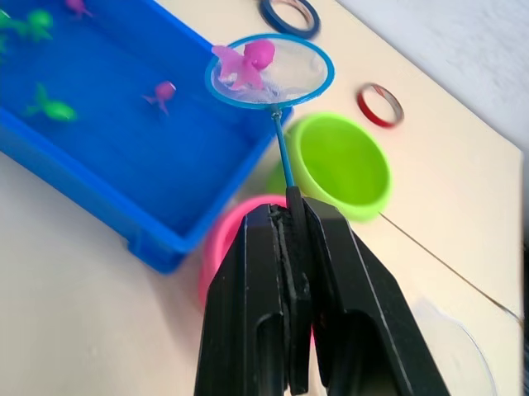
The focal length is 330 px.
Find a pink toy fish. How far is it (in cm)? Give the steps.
Pixel: (164, 91)
Opposite edges: (157, 102), (171, 82)
Apparent span = √((171 - 157)² + (102 - 82)²) = 24 px
Real span ≈ 2.5 cm
Distance = focal length × real span / apparent span = 330 × 2.5 / 24 = 34.4 cm
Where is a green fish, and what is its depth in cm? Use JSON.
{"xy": [58, 110], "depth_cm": 27.4}
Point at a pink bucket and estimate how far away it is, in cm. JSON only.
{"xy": [219, 239], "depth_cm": 24.0}
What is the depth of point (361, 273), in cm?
6.4
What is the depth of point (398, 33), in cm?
61.3
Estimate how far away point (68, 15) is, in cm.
32.3
